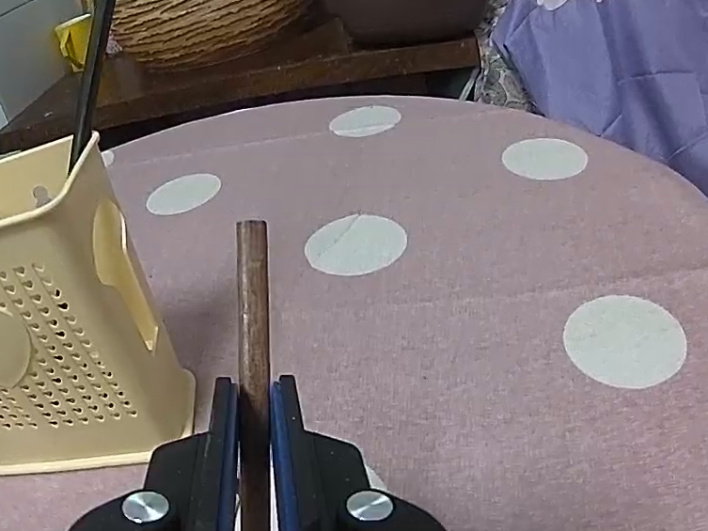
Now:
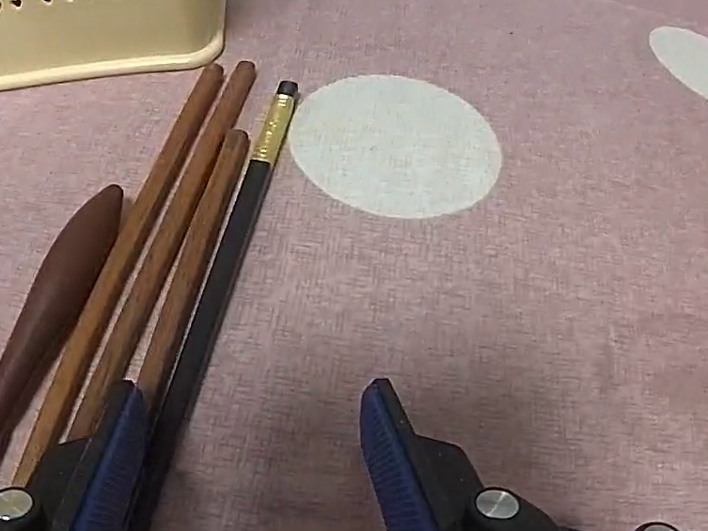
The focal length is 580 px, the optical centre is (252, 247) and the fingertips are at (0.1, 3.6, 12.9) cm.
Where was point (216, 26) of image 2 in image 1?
[187, 412]
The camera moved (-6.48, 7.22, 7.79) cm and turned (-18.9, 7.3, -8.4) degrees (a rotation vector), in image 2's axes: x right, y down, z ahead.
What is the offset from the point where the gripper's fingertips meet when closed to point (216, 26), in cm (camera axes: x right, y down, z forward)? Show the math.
In image 1: (187, 412)
Lens distortion: too large to triangulate
Depth ≈ 22.0 cm
Right of the camera ≈ -1.4 cm
Down from the camera ≈ -8.8 cm
From the fingertips = (right, down, depth) − fingertips = (-1.4, -8.8, 22.0) − (0.1, 3.6, 12.9) = (-1.5, -12.4, 9.1) cm
Between the fingers? no
